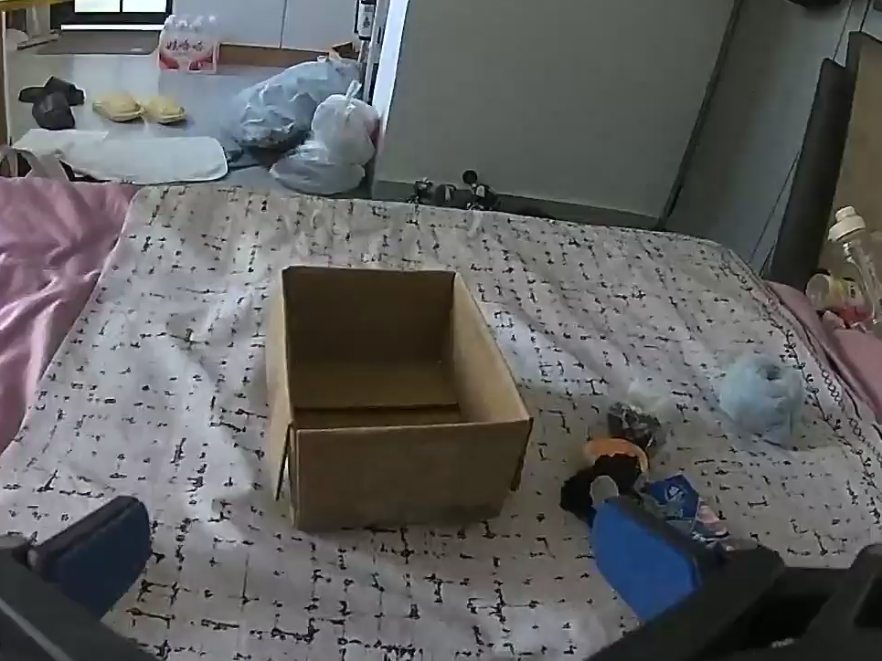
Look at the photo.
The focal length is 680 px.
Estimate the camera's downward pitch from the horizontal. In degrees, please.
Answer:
35
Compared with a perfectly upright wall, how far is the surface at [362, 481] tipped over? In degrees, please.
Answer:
2
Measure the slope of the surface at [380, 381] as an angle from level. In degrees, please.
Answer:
2
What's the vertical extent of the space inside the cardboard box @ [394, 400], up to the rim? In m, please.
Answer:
0.10
